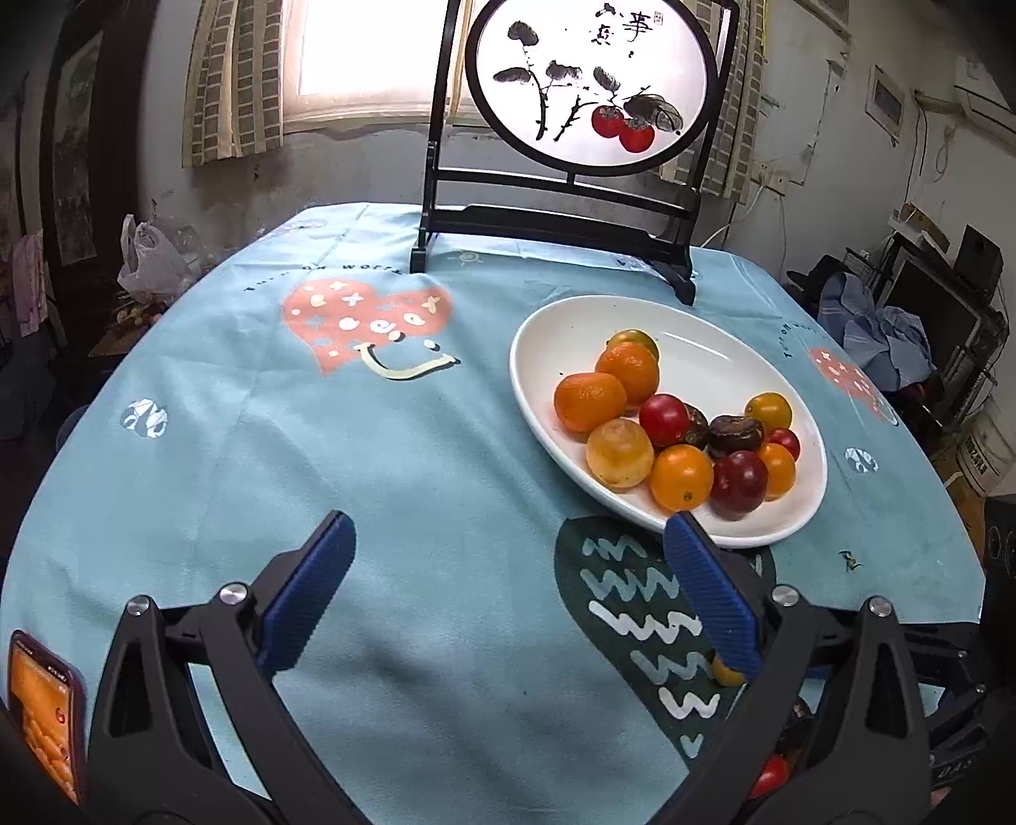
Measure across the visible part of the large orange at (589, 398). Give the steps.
Physical span ≈ 4.3 cm
Endpoints: (557, 415), (620, 382)
Apparent span = √((620 − 557)² + (415 − 382)²) = 71 px
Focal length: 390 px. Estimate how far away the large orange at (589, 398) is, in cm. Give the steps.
Depth = focal length × physical span ÷ apparent span = 390 × 4.3 ÷ 71 = 23.6 cm
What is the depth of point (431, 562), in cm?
17.5
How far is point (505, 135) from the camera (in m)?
0.396
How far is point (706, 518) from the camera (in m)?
0.204
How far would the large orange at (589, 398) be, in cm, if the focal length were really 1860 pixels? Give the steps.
Depth = focal length × physical span ÷ apparent span = 1860 × 4.3 ÷ 71 = 112.6 cm
